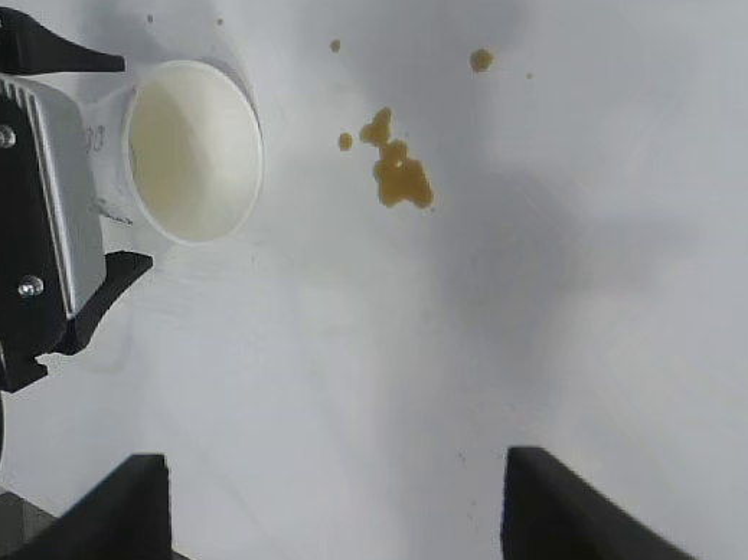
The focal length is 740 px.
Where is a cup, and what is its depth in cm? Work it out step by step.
Position in the image: (195, 153)
Edge pixels: (160, 66), (193, 242)
Apparent size = √((193 - 160)² + (242 - 66)²) = 179 px
Actual size ≈ 10.0 cm
Depth = focal length × actual size / apparent size = 740 × 10.0 / 179 = 41.3 cm
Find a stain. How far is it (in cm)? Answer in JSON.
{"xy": [397, 167], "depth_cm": 34.2}
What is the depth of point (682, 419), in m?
0.28
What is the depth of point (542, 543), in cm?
10.3
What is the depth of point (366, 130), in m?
0.35
